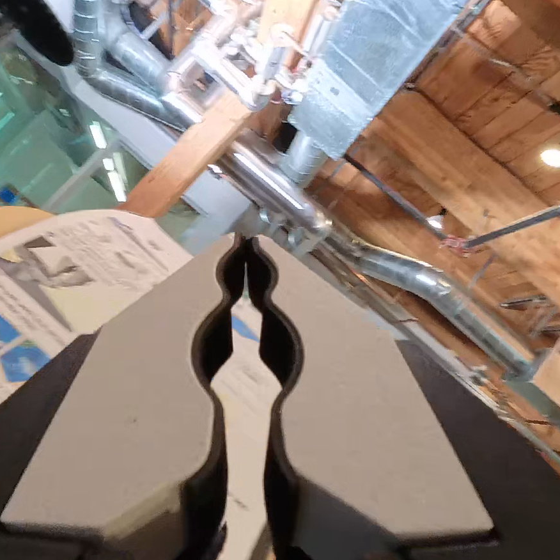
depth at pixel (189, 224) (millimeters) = 4140
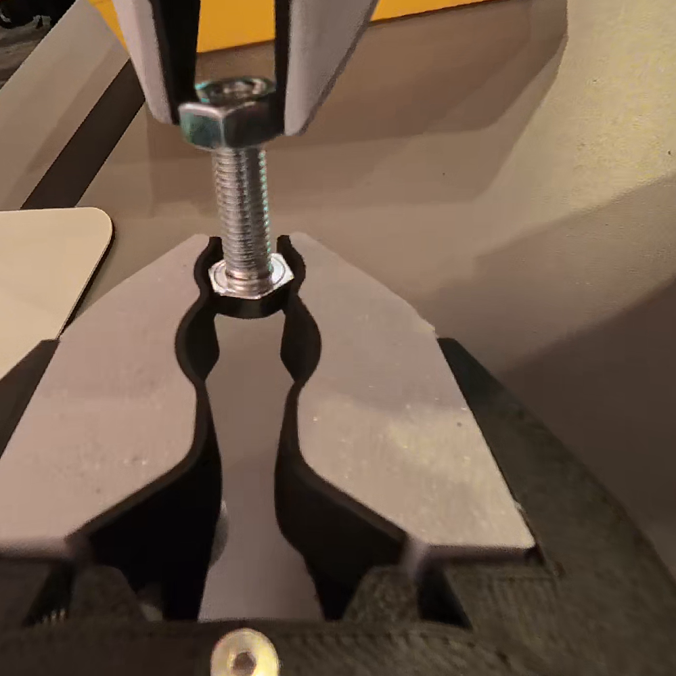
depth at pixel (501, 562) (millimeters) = 68
